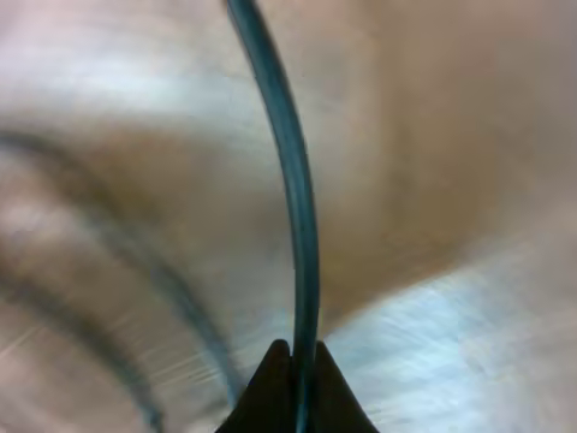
### From where this photo was taken, how far away is the point at x=123, y=384?
5.8 inches

### How far from the camera would you say the point at x=549, y=408 is?
3.6 inches

### From where this photo was taken, how far away is the point at x=204, y=47?
3.1 inches

### What is the depth value of the point at x=349, y=100?
2.9 inches

### Work out how far the point at x=464, y=264 is from the camera's viewpoint.
3.2 inches

### depth from camera for the point at x=345, y=244
3.5 inches

### Work out how far the point at x=261, y=45 is from the camera's viewpoint.
2.9 inches

